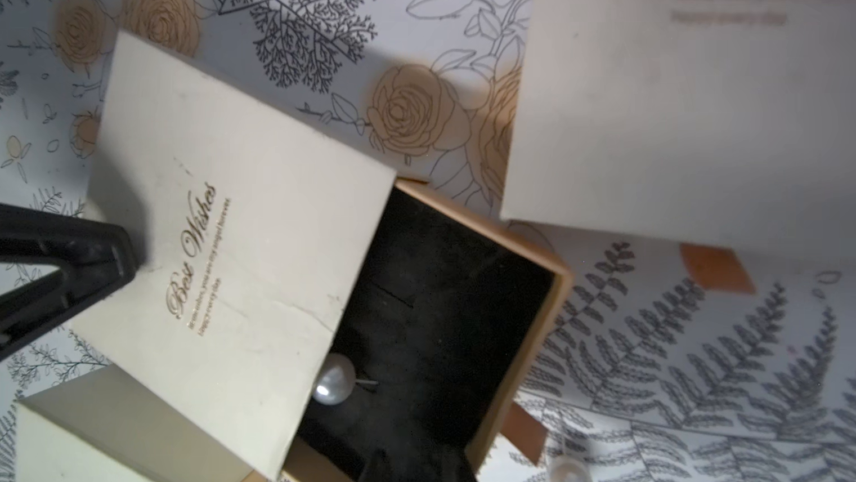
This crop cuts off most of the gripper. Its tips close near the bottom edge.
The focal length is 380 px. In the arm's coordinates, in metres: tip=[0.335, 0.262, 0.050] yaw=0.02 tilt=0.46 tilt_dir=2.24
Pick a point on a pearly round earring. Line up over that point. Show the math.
Pearly round earring: at (334, 386)
Going straight down, the gripper lands at: (428, 439)
Error right in the image ~ -0.026 m
Error up in the image ~ 0.014 m
Image right, in the arm's axes = (cos(yaw), sin(yaw)) = (cos(0.02), sin(0.02)) = (1.000, 0.020)
Image up, in the arm's axes = (-sin(yaw), cos(yaw)) = (-0.020, 1.000)
Move = error right * image right + error up * image up = -0.026 * (1.000, 0.020) + 0.014 * (-0.020, 1.000) = (-0.026, 0.013) m
New position = tip + move = (0.335, 0.262) + (-0.026, 0.013) = (0.309, 0.275) m
Length of the move = sqrt((-0.026)**2 + 0.013**2) = 0.029 m
Lined up before the move (within 0.02 m)? 0.029 >= 0.02, so no
